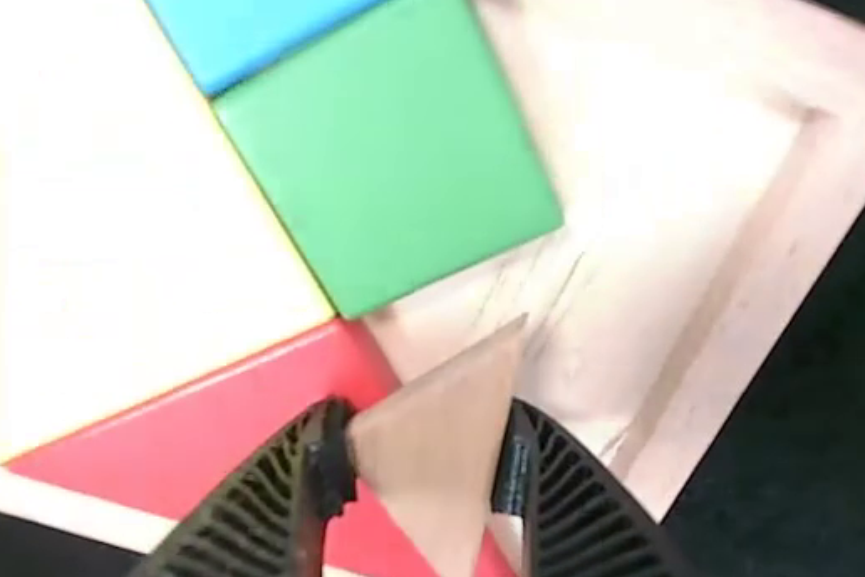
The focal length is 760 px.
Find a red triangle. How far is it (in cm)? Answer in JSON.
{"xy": [153, 457], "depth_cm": 13.0}
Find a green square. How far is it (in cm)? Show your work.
Location: (384, 138)
Edge pixels: (330, 34), (455, 270)
Size in the image = √((455 - 330)² + (270 - 34)²) = 267 px
True size ≈ 3.4 cm
Distance = focal length × true size / size in the image = 760 × 3.4 / 267 = 9.7 cm
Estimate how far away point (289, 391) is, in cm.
12.2
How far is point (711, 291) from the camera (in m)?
0.12
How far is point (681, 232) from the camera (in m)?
0.11
